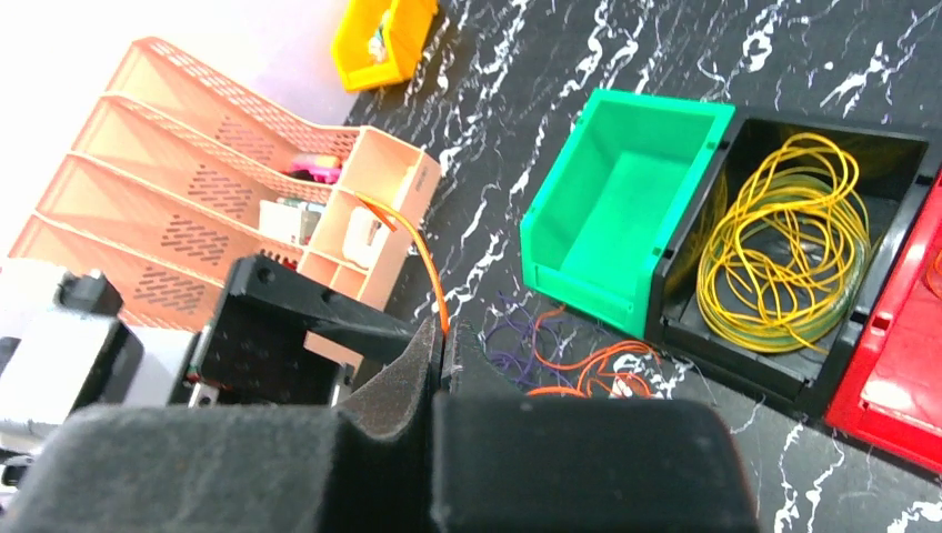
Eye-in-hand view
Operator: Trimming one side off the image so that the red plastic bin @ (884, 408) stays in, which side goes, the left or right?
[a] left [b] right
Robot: a
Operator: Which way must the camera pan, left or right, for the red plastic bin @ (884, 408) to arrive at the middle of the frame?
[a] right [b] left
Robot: a
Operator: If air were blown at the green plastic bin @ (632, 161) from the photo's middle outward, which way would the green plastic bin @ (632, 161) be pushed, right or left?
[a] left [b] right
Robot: b
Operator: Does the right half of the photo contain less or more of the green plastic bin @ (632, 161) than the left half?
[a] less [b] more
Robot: b
